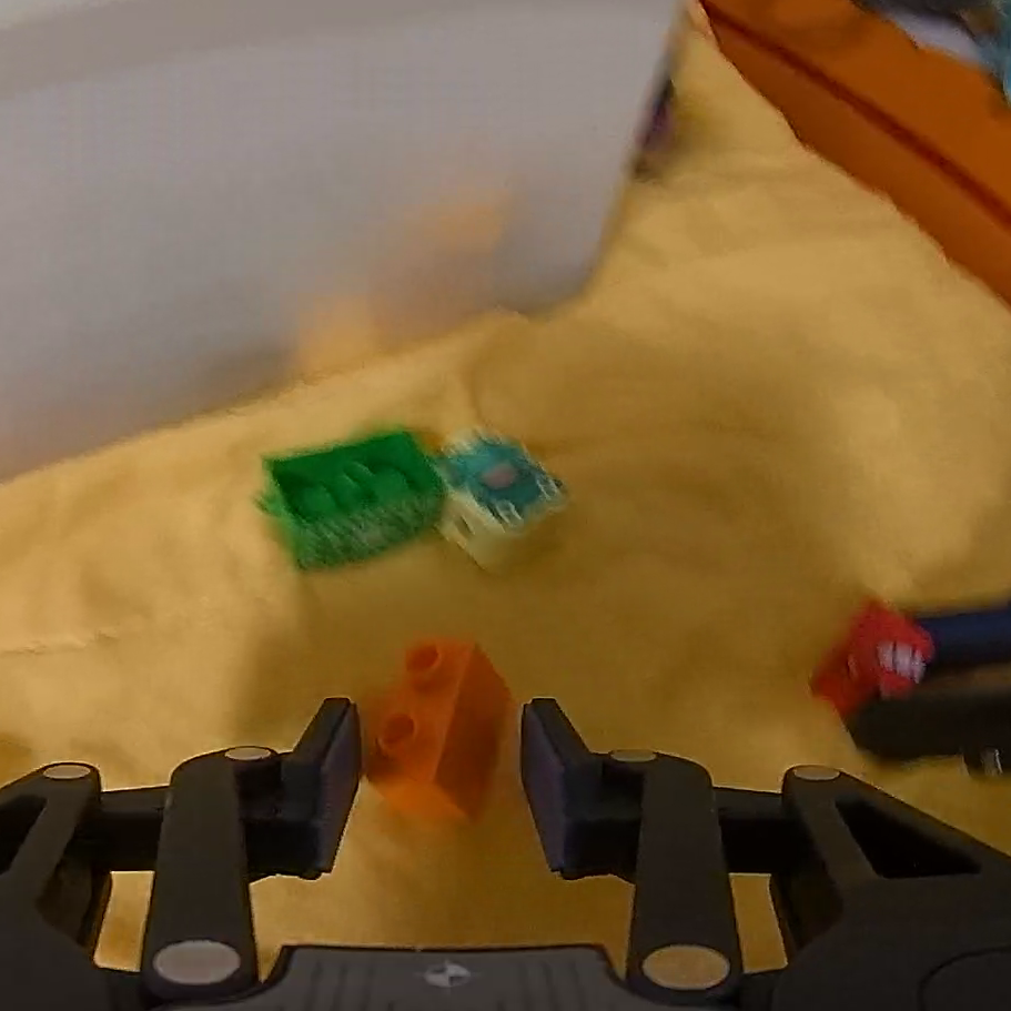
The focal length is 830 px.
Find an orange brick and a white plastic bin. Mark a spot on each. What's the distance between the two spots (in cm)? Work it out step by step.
Orange brick: at (440, 741), depth ≈ 14.3 cm
White plastic bin: at (171, 110), depth ≈ 13.6 cm
Offset in the image plane ≈ 12.7 cm
Depth offset = 14.3 − 13.6 = 0.7 cm
Total distance = √(offset in the image plane² + depth offset²) = √(12.7² + 0.7²) = 12.7 cm
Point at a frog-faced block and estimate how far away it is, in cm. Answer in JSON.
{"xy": [503, 496], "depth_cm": 18.6}
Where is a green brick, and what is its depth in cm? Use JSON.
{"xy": [353, 496], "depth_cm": 17.7}
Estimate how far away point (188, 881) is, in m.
0.072
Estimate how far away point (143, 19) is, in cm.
11.6
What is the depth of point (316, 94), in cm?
15.1
